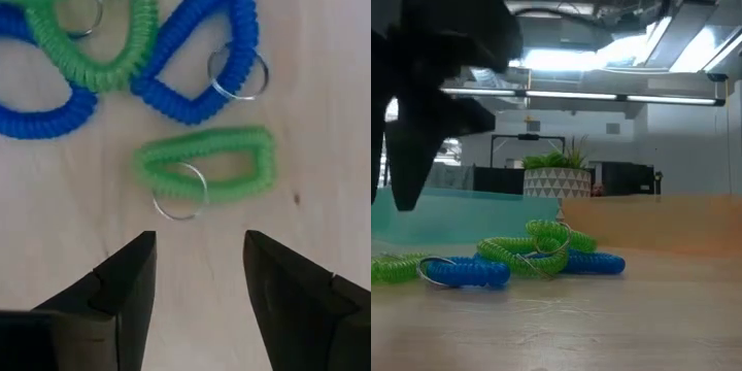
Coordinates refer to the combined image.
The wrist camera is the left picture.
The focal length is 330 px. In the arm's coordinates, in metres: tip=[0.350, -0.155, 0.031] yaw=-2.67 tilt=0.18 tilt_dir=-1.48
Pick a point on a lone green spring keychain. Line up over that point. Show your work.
Lone green spring keychain: at (208, 168)
Spot straight below the gripper: (179, 219)
Error right in the image ≈ 0.011 m
Error up in the image ≈ 0.021 m
Image right, in the arm's axes = (cos(yaw), sin(yaw)) = (cos(-2.67), sin(-2.67)) = (-0.891, -0.454)
Image up, in the arm's axes = (-sin(yaw), cos(yaw)) = (0.454, -0.891)
Move = error right × image right + error up × image up = 0.011 × (-0.891, -0.454) + 0.021 × (0.454, -0.891) = (0.000, -0.024) m
New position = tip + move = (0.350, -0.155) + (0.000, -0.024) = (0.350, -0.179) m
Length of the move = √(0.000² + (-0.024)²) = 0.024 m
Lined up before moving (within 0.02 m)? 0.024 ≥ 0.02, so no
